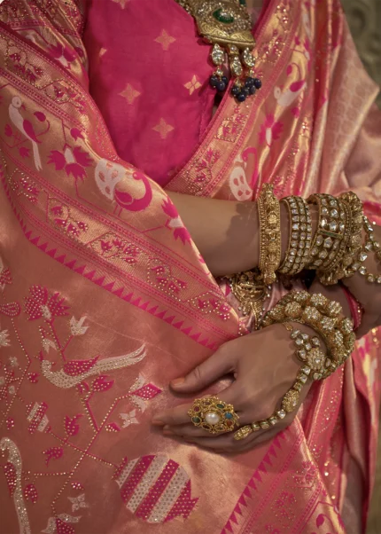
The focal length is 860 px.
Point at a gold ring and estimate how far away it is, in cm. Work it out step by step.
Pixel: (213, 415)
Edge pixels: (190, 408), (237, 422)
Size in pixels = sqrt((237 - 190)**2 + (422 - 408)**2) = 49 px
True size ~ 4.0 cm
Depth = focal length * true size / size in pixels = 860 * 4.0 / 49 = 70.2 cm
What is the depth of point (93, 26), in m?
0.776
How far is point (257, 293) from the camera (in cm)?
80.0
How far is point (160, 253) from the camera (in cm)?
72.6
